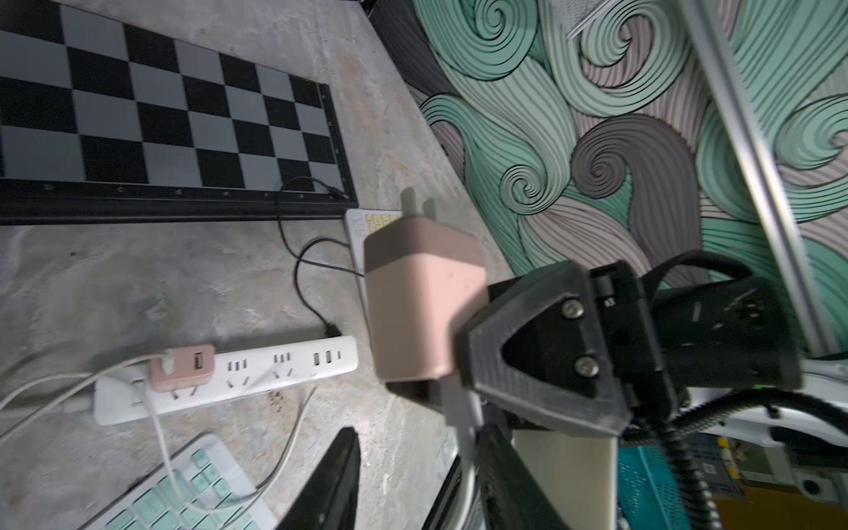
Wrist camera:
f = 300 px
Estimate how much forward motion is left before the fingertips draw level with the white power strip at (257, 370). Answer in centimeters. It's 16.1 centimeters.
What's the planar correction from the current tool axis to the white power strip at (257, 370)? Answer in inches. Shift 6.3 inches to the left and 5.2 inches down.
